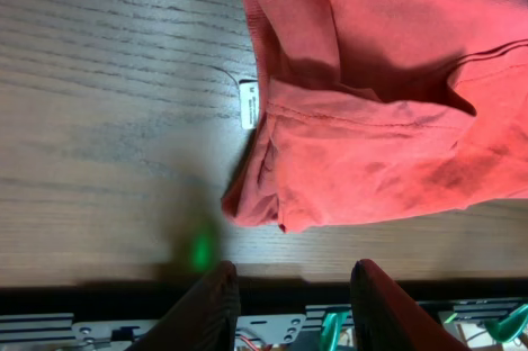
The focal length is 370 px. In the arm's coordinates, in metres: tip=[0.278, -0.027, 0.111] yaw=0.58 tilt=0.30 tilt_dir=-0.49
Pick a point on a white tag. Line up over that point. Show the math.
White tag: at (249, 86)
Where the gripper would land: (260, 68)
Error right in the picture ≈ -0.007 m
Error up in the picture ≈ -0.017 m
Picture right, in the arm's axes = (cos(yaw), sin(yaw)) = (cos(0.58), sin(0.58)) = (0.836, 0.548)
Picture up, in the arm's axes = (-sin(yaw), cos(yaw)) = (-0.548, 0.836)
Move = error right * picture right + error up * picture up = -0.007 * (0.836, 0.548) + (-0.017) * (-0.548, 0.836) = (0.003, -0.018) m
Goal = tip + move = (0.278, -0.027) + (0.003, -0.018) = (0.281, -0.045) m
Distance to move = sqrt(0.003^2 + (-0.018)^2) = 0.018 m
Lined up to begin with (within 0.02 m)? 0.018 < 0.02, so yes
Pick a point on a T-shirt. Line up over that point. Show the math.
T-shirt: at (456, 69)
Where the gripper would land: (260, 68)
Error right in the picture ≈ 0.101 m
Error up in the picture ≈ -0.005 m
Picture right, in the arm's axes = (cos(yaw), sin(yaw)) = (cos(0.58), sin(0.58)) = (0.836, 0.548)
Picture up, in the arm's axes = (-sin(yaw), cos(yaw)) = (-0.548, 0.836)
Move = error right * picture right + error up * picture up = 0.101 * (0.836, 0.548) + (-0.005) * (-0.548, 0.836) = (0.087, 0.051) m
Goal = tip + move = (0.278, -0.027) + (0.087, 0.051) = (0.365, 0.024) m
Distance to move = sqrt(0.087^2 + 0.051^2) = 0.101 m
Lined up to begin with (within 0.02 m)? 0.101 >= 0.02, so no
